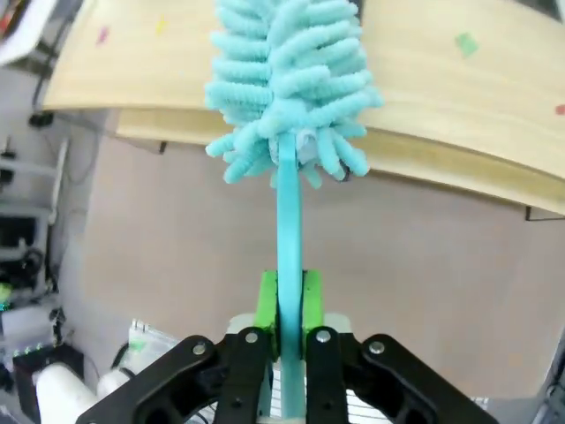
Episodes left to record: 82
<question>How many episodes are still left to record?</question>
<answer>82 episodes</answer>
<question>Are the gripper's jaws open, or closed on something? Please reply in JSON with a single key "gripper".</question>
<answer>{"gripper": "closed on something"}</answer>
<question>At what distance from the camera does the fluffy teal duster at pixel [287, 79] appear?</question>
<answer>About 12.8 centimetres from the camera.</answer>
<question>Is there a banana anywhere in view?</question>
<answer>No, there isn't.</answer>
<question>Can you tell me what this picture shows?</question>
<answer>A black gripper with green fingertips holds a fluffy teal duster by its handle, in front of a light wooden table with a few small coloured marks on it.</answer>
